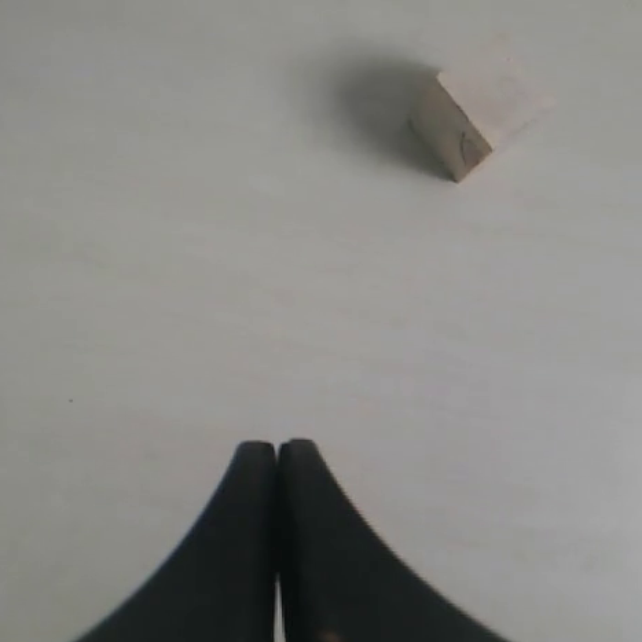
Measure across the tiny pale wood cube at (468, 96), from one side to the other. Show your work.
Physical size ~ 3.9 cm
Edges: (447, 70), (505, 142)
Apparent size = sqrt((505 - 447)**2 + (142 - 70)**2) = 92 px
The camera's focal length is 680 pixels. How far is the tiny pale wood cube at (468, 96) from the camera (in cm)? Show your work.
Distance from the camera = focal length * physical size / apparent size = 680 * 3.9 / 92 = 28.8 cm
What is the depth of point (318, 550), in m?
0.08
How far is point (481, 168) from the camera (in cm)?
32.0
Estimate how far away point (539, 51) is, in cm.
33.6
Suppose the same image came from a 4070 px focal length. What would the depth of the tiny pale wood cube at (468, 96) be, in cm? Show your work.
Distance from the camera = focal length * physical size / apparent size = 4070 * 3.9 / 92 = 172.5 cm
